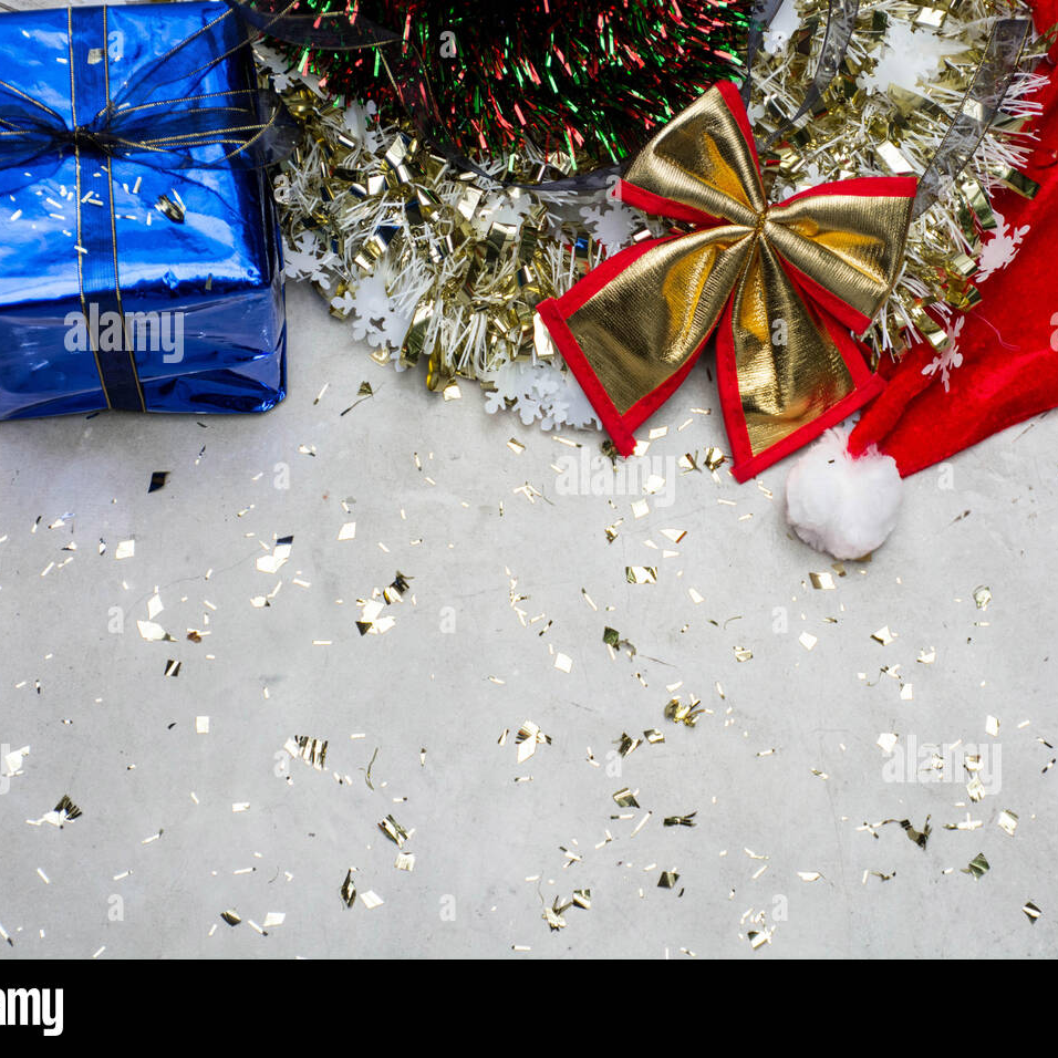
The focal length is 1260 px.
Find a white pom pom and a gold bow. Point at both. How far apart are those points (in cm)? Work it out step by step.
White pom pom: pixel (841, 497), depth: about 42.4 cm
Gold bow: pixel (736, 290), depth: about 42.6 cm
Gap in the image plane: about 7.9 cm
Depth gap = 42.6 - 42.4 = 0.2 cm
Total distance = sqrt(gap in the image plane^2 + depth gap^2) = sqrt(7.9^2 + 0.2^2) = 7.9 cm
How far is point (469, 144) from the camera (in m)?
0.399
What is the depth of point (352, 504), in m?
0.437
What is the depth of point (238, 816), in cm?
42.2
